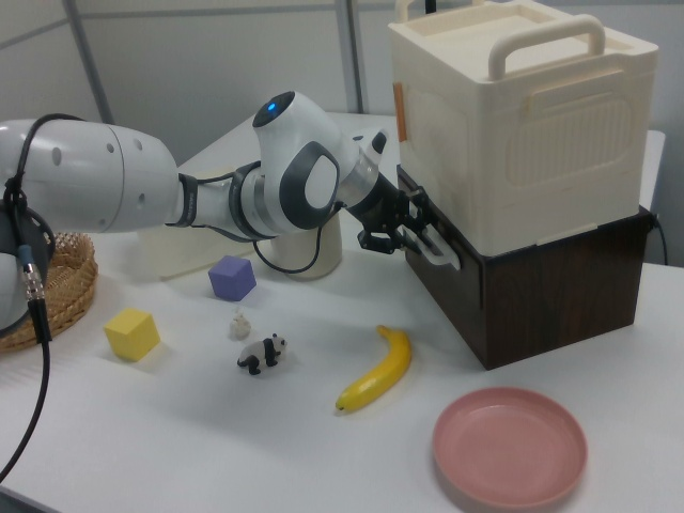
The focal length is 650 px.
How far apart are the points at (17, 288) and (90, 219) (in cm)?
11.6
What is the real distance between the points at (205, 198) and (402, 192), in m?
0.303
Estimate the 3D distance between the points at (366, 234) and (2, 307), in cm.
58.0
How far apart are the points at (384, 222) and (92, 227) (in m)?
0.466
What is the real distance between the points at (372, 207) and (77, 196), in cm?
44.1
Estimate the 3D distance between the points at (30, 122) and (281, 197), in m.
0.294
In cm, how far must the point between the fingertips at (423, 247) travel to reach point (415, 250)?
2.2
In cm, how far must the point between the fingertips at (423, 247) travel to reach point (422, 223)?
6.1
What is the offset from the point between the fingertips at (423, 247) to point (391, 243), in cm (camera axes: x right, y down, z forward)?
-5.4, -0.6, -2.8
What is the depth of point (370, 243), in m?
1.003
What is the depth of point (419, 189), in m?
0.980
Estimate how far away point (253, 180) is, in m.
0.825
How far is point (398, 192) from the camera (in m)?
0.958
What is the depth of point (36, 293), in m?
0.542
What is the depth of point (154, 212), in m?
0.653
